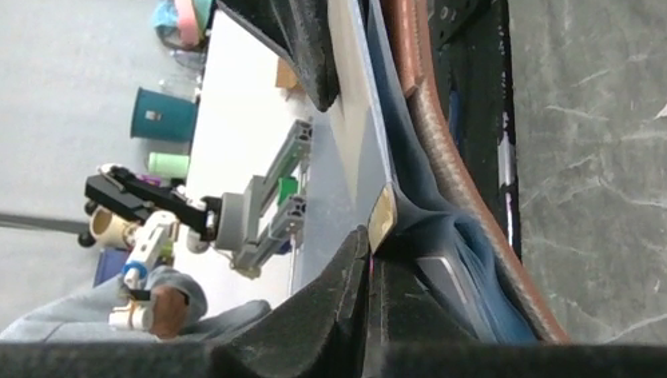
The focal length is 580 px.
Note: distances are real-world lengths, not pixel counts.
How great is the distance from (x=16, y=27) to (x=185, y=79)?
80.7 cm

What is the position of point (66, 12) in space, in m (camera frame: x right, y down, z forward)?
(-1.329, -0.886, 3.021)

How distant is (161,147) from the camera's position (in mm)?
2889

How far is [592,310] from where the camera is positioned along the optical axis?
0.25 m

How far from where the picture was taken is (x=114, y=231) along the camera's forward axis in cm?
264.2

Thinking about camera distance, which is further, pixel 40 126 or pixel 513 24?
pixel 40 126

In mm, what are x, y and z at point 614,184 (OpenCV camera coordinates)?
(125, -2, 247)

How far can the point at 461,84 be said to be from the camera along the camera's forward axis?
0.41 meters

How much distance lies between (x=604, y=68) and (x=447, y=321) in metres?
0.23

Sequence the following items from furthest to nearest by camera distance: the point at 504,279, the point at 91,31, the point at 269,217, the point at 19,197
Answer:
1. the point at 91,31
2. the point at 19,197
3. the point at 269,217
4. the point at 504,279

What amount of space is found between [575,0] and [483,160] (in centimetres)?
11.2

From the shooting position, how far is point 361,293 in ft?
0.33

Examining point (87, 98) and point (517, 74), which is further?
point (87, 98)

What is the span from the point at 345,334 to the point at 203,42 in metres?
3.22

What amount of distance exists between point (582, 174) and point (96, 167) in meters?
2.87

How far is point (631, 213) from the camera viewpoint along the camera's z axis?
0.771 ft

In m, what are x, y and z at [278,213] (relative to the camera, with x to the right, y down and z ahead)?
(-0.082, 0.036, 0.910)

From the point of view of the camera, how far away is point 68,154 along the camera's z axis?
285.3cm

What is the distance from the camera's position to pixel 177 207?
1106 millimetres

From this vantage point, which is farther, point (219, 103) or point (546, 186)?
point (219, 103)

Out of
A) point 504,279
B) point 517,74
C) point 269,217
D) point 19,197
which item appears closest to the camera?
point 504,279

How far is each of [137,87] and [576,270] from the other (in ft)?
9.83

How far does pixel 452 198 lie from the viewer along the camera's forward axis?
0.12 meters
